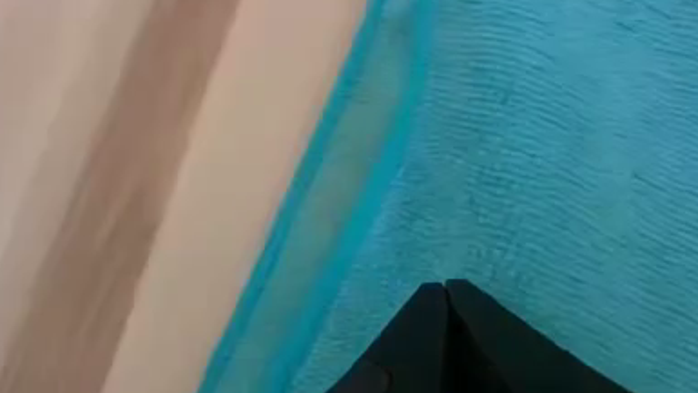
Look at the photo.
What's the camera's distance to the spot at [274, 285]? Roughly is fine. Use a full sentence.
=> Measured from the camera, the spot at [274, 285] is 5 in away.
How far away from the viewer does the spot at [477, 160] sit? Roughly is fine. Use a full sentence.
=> The z-distance from the camera to the spot at [477, 160] is 5 in.
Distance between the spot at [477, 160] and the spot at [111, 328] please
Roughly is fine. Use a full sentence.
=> The vector from the spot at [477, 160] to the spot at [111, 328] has a length of 4 in.
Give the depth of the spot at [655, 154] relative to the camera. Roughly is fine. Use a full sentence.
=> The spot at [655, 154] has a depth from the camera of 5 in.
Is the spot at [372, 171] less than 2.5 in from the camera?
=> Nope.
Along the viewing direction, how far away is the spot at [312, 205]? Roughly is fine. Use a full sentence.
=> Looking through the camera, the spot at [312, 205] is about 5 in away.
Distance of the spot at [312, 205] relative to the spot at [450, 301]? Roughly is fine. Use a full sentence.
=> The 3D distance between the spot at [450, 301] and the spot at [312, 205] comes to 2 in.
